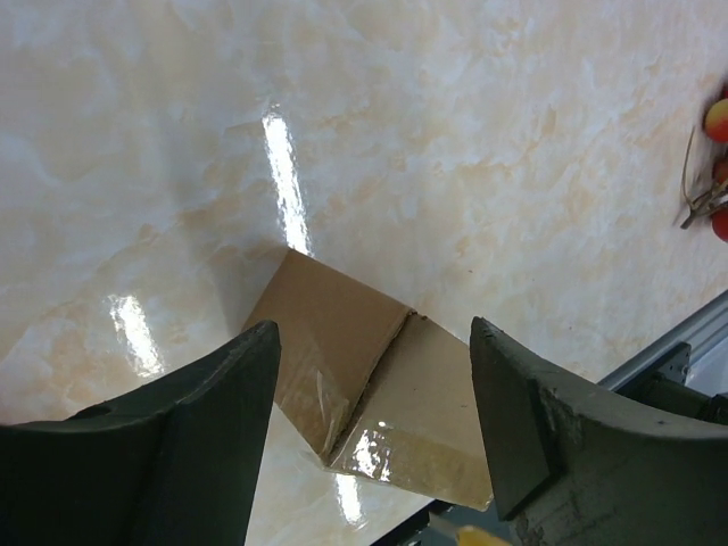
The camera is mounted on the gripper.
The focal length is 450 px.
Operator: How far does the spot at (689, 405) lie from the point of view of this shot? (Unit: centimetres) Round it.
Robot: 48 centimetres
Operator: Say the depth of the spot at (208, 284). (Unit: centimetres) Round it.
Robot: 21 centimetres
Operator: Can you tell if the spot at (157, 530) is closer to the camera than the spot at (146, 19)? (Y/N)
Robot: Y
Operator: Depth of the spot at (597, 241) from the viewer? (Unit: centimetres) Round it.
Robot: 39 centimetres
Operator: How far from the spot at (689, 405) is the spot at (208, 284)? (Unit: centimetres) Round it.
Robot: 52 centimetres
Operator: what is distance of the spot at (387, 213) to the camera
(Unit: centimetres) Round it.
Robot: 26 centimetres
